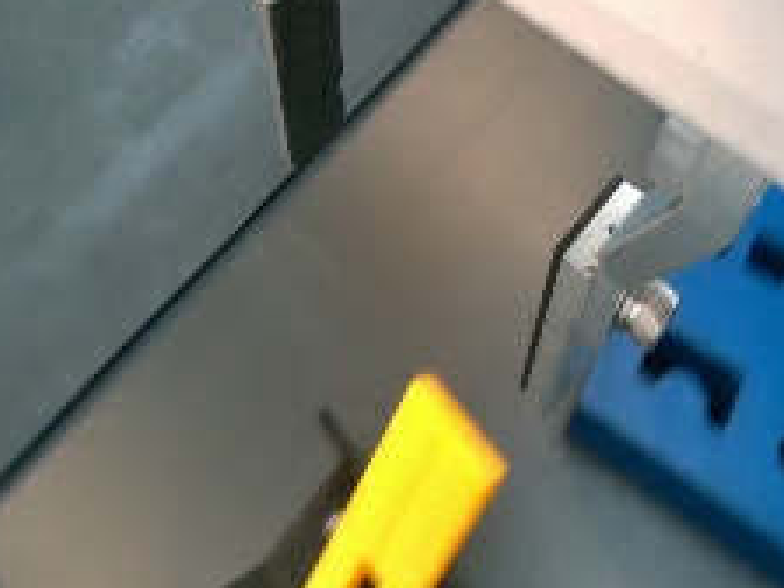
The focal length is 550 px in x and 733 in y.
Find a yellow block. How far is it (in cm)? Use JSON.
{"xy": [432, 474], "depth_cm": 25.8}
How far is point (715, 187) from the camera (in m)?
0.082
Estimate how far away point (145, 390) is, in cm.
40.1
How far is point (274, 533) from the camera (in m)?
0.359
